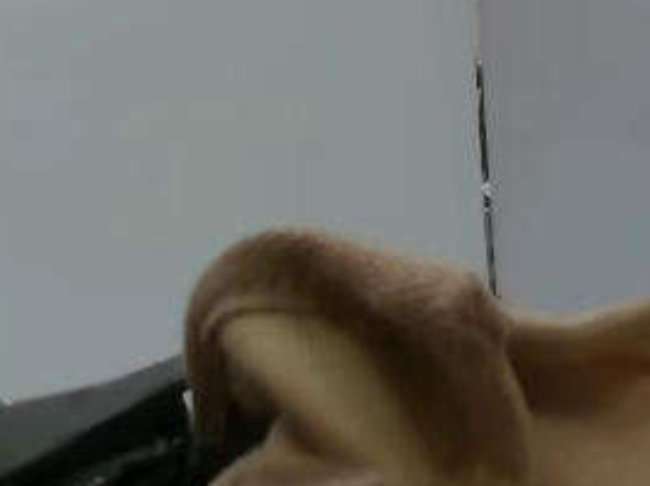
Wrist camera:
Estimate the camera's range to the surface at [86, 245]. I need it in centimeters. Depth: 80.9cm.
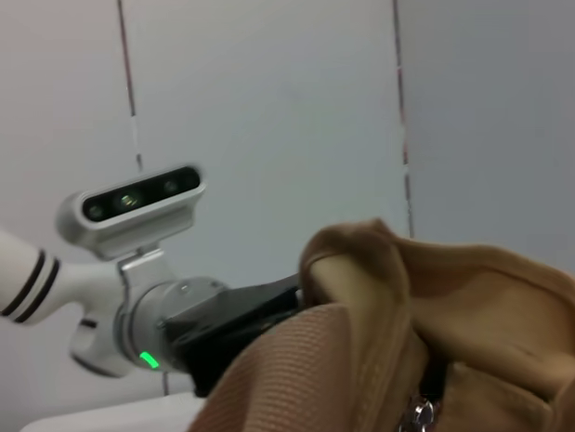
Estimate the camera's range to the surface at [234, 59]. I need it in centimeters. Depth: 80.5cm.
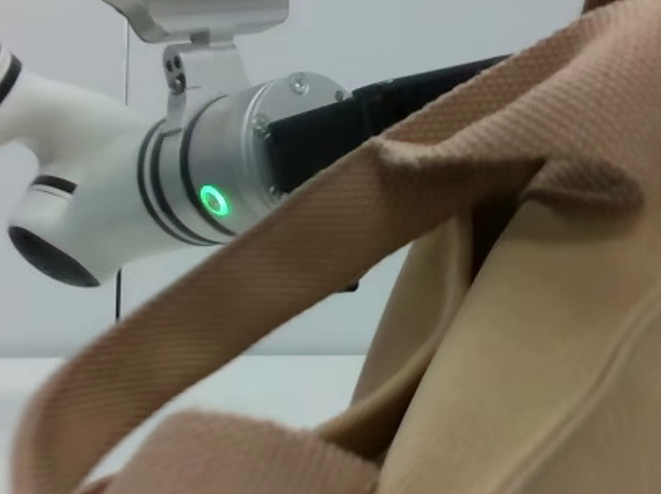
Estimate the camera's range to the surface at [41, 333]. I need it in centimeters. Depth: 81.2cm.
